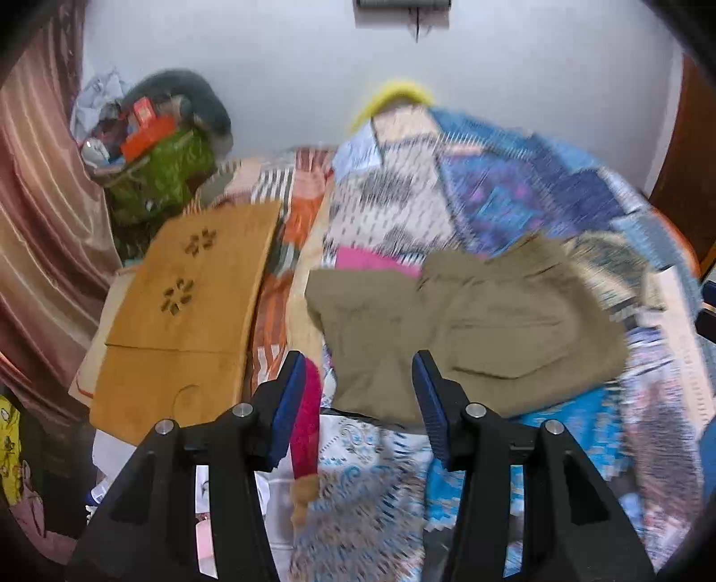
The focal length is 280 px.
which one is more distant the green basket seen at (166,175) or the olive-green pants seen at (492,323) green basket
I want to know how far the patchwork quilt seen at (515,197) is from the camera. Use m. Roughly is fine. 0.42
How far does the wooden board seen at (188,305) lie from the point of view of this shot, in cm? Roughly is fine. 38
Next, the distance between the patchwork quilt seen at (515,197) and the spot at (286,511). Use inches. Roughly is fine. 22
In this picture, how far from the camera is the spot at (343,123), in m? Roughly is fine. 1.15
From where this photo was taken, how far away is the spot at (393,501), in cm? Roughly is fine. 19
